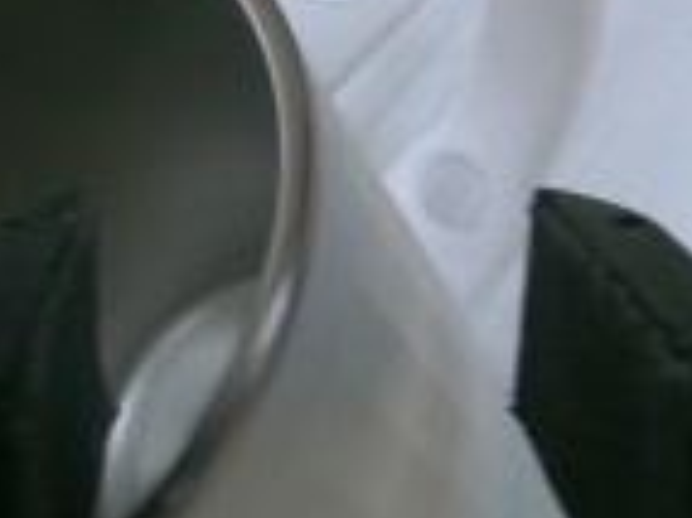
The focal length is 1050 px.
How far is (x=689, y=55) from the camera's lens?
20.2cm

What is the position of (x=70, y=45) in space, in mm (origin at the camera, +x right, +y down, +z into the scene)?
(-35, -27, 129)

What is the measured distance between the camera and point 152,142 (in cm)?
14.4

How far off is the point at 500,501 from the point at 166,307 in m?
0.062

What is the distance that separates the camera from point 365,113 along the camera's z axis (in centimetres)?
22.4

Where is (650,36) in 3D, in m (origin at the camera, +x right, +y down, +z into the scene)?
(0.057, -0.043, 0.207)

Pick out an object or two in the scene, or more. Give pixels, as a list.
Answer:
- mug [157, 428]

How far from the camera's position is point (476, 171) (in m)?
0.201

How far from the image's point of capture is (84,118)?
0.142 metres

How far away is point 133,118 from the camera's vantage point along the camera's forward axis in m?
0.140

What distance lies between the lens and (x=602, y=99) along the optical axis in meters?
0.205

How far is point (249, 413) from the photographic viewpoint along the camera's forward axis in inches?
3.06
